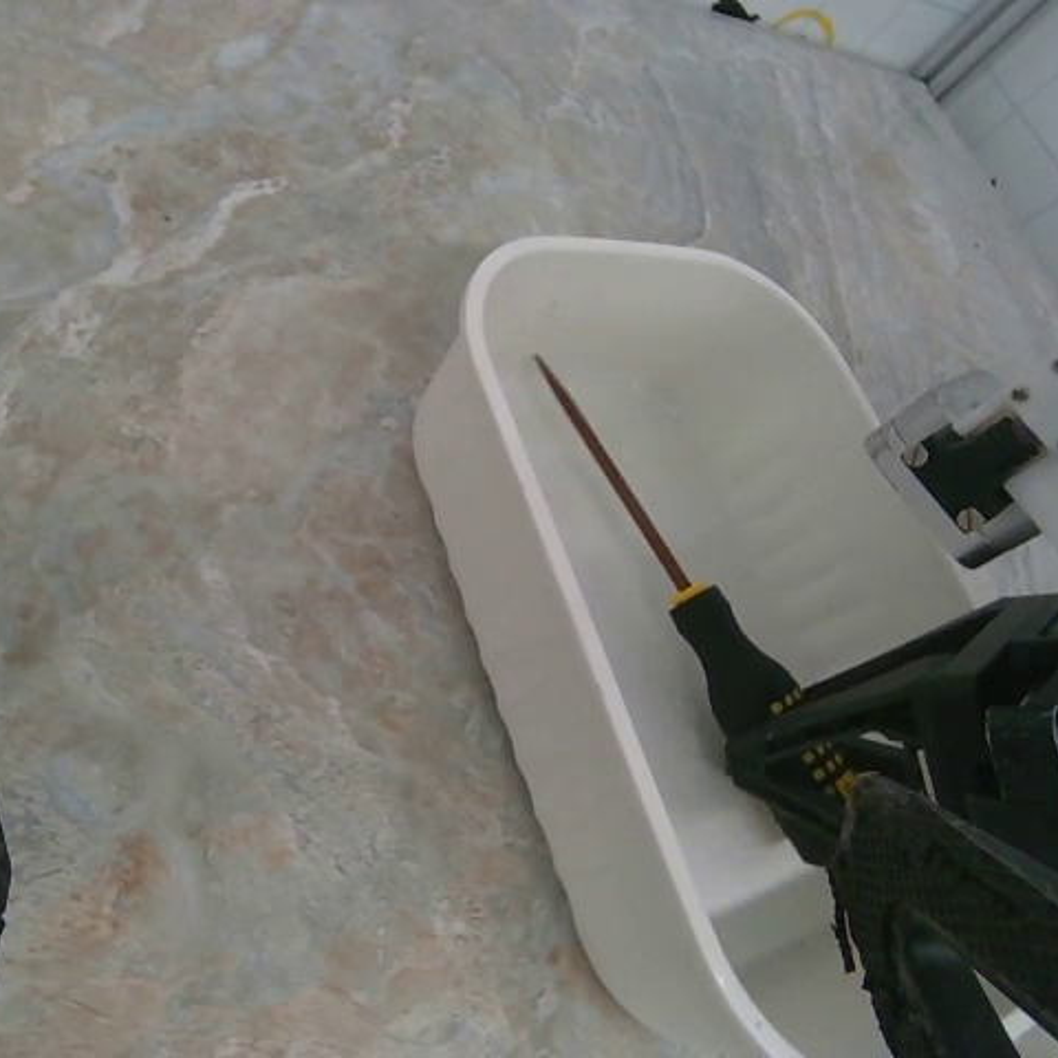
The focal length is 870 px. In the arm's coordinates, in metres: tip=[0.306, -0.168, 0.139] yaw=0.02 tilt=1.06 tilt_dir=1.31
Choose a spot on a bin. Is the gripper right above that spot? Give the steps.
Bin: pixel (470, 510)
Where the gripper would land: (171, 931)
Error right in the image ≈ 0.064 m
Error up in the image ≈ 0.111 m
Image right, in the arm's axes = (cos(yaw), sin(yaw)) = (cos(0.02), sin(0.02)) = (1.000, 0.020)
Image up, in the arm's axes = (-sin(yaw), cos(yaw)) = (-0.020, 1.000)
Move = error right × image right + error up × image up = 0.064 × (1.000, 0.020) + 0.111 × (-0.020, 1.000) = (0.062, 0.112) m
New position = tip + move = (0.306, -0.168) + (0.062, 0.112) = (0.368, -0.056) m
Distance to move = √(0.062² + 0.112²) = 0.128 m
Lined up (within 0.02 m)? 0.128 ≥ 0.02, so no
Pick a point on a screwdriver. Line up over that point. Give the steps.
Screwdriver: pixel (724, 651)
Where the gripper would land: (171, 931)
Error right in the image ≈ 0.154 m
Error up in the image ≈ 0.083 m
Image right, in the arm's axes = (cos(yaw), sin(yaw)) = (cos(0.02), sin(0.02)) = (1.000, 0.020)
Image up, in the arm's axes = (-sin(yaw), cos(yaw)) = (-0.020, 1.000)
Move = error right × image right + error up × image up = 0.154 × (1.000, 0.020) + 0.083 × (-0.020, 1.000) = (0.152, 0.086) m
New position = tip + move = (0.306, -0.168) + (0.152, 0.086) = (0.458, -0.082) m
Distance to move = √(0.152² + 0.086²) = 0.175 m
Already lined up (within 0.02 m)? 0.175 ≥ 0.02, so no
